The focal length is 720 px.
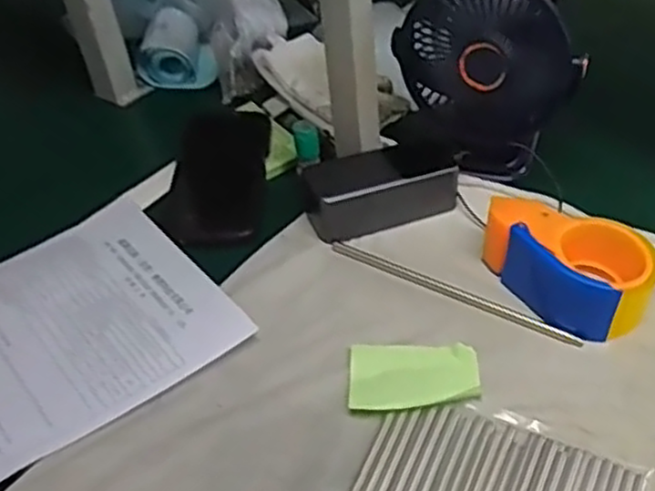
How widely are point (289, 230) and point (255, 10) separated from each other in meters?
0.307

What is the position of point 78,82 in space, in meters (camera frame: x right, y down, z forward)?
(-0.252, -0.167, 0.874)

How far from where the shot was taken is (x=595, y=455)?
452 millimetres

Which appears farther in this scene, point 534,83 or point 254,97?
point 254,97

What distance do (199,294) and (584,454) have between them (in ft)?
1.053

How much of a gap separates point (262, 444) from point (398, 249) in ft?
0.780

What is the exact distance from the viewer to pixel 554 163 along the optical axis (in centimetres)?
110.1

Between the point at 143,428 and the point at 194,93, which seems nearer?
the point at 143,428

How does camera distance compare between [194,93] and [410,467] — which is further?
[194,93]

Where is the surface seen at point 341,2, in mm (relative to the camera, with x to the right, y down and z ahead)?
(16, -182, 588)

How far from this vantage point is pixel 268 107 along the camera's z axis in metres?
0.848

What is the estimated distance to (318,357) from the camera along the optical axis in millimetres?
546

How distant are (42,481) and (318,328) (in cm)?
20.5

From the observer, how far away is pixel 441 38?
27.37 inches

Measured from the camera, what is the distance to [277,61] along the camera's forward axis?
84.0cm

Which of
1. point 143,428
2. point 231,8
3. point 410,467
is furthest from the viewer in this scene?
point 231,8

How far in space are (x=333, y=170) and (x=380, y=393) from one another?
24.1 centimetres

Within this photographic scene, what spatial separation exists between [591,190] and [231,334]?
754 mm

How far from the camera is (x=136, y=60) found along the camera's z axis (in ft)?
2.876

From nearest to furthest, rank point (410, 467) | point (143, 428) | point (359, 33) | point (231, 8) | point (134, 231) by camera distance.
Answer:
point (410, 467)
point (143, 428)
point (359, 33)
point (134, 231)
point (231, 8)

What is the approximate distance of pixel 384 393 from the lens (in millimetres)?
511

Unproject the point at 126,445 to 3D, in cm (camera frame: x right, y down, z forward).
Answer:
(-13.0, 13.6, 51.2)

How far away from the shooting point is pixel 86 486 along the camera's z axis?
0.491 metres
